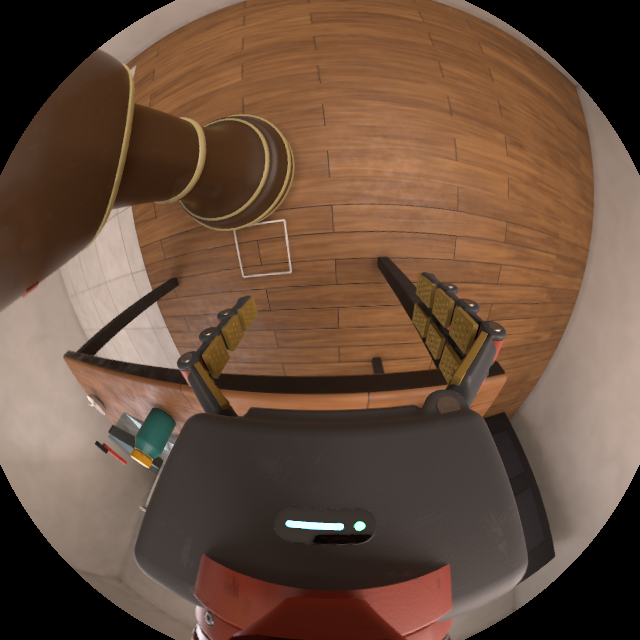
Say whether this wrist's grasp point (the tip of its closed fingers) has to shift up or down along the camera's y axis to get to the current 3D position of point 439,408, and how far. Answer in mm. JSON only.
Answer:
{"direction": "down", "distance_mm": 40}

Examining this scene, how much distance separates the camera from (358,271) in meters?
1.00

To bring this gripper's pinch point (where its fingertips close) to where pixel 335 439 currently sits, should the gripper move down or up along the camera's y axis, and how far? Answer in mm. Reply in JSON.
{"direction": "down", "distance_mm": 44}

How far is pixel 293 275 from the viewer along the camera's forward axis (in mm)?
1034

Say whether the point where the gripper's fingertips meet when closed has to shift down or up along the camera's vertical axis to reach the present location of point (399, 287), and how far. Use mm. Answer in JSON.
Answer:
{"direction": "up", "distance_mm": 87}

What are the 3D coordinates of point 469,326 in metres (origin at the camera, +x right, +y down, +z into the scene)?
(0.073, 0.003, 0.086)

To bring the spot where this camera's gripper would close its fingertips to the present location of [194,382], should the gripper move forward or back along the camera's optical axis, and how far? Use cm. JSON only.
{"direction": "back", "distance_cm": 7.9}

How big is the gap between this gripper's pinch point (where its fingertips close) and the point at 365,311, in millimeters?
974

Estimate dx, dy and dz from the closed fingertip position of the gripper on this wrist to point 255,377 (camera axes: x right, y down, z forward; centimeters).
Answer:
(-11.0, 10.3, 13.6)

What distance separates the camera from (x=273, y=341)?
1.25 m

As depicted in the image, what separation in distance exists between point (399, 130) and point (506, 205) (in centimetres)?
70.9

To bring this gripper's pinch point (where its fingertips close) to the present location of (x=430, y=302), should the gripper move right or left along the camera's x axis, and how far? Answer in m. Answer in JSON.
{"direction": "right", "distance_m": 0.066}

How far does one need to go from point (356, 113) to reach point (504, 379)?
1.08m

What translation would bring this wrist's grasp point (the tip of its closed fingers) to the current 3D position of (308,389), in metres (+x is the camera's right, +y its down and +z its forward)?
(-0.028, 0.111, 0.110)

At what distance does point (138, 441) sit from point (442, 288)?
1.747 ft

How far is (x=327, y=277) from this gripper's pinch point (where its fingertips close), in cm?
88.4

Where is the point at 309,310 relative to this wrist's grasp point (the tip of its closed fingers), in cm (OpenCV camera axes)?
(-6.8, -3.5, 96.3)

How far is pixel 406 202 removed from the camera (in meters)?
0.81

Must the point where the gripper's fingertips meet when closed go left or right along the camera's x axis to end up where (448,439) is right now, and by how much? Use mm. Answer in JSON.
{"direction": "right", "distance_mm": 19}

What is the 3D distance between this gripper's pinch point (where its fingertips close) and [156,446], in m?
0.45
